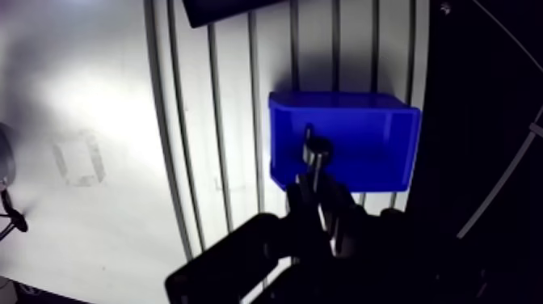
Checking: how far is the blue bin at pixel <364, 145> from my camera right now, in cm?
The blue bin at pixel <364, 145> sits about 40.0 centimeters away.
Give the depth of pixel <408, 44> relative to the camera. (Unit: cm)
Approximately 34.7 centimeters.
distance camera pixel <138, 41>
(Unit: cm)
Approximately 35.1 centimeters.
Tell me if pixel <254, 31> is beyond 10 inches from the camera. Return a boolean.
true
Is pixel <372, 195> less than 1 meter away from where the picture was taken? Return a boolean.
true
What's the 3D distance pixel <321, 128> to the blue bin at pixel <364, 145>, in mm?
Roughly 66 millimeters in a straight line.
